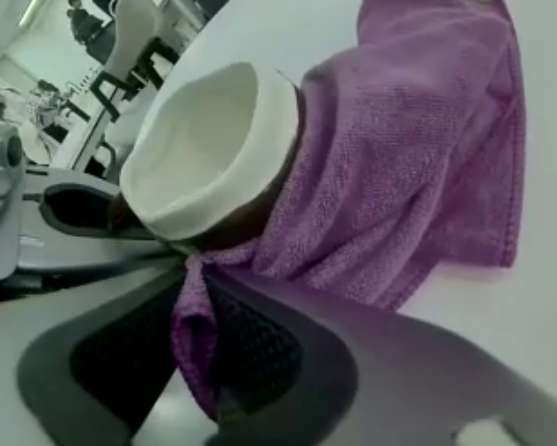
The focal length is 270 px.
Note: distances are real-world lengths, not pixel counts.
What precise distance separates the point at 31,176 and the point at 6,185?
0.03 m

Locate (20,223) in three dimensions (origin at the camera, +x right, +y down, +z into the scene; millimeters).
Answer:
(-129, 10, 104)

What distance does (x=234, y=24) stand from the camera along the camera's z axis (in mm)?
323

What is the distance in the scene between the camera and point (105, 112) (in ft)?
4.30

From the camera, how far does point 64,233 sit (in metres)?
0.12

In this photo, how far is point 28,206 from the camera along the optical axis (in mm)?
112

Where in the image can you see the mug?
(199, 152)

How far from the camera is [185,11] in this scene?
2003mm

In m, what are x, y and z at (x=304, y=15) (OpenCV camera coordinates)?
(0.042, -0.218, 0.247)

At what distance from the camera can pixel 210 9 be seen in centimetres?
167.7

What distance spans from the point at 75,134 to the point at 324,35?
169.3cm

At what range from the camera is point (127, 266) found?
0.13 meters

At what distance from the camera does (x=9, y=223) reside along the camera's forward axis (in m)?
0.10
